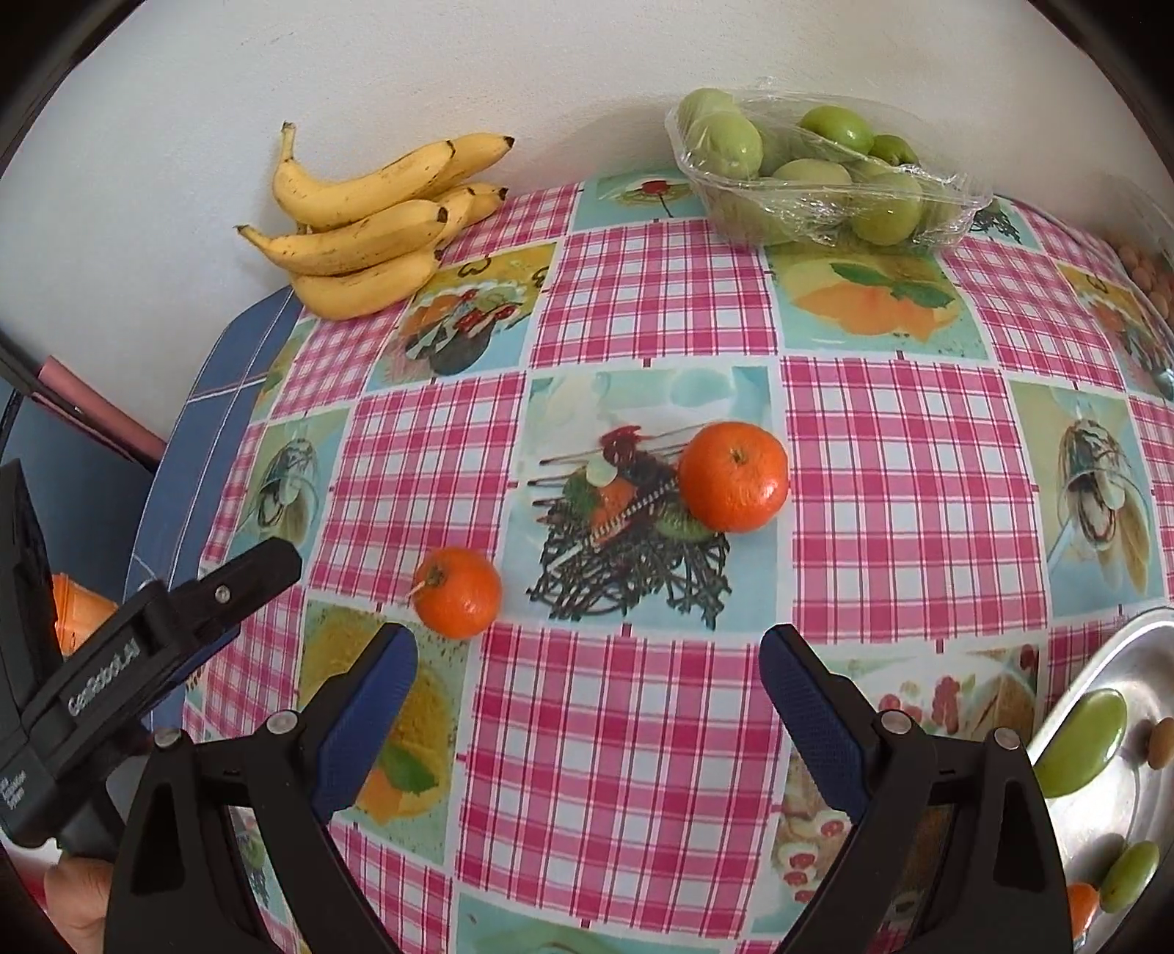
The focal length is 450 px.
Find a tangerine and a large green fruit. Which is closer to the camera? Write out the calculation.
Tangerine: pixel (731, 472), depth ≈ 14.2 cm
Large green fruit: pixel (723, 144), depth ≈ 16.7 cm
Depths: 14.2 < 16.7
Answer: tangerine
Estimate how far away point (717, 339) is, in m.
0.197
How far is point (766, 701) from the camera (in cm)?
14.0
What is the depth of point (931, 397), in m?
0.155
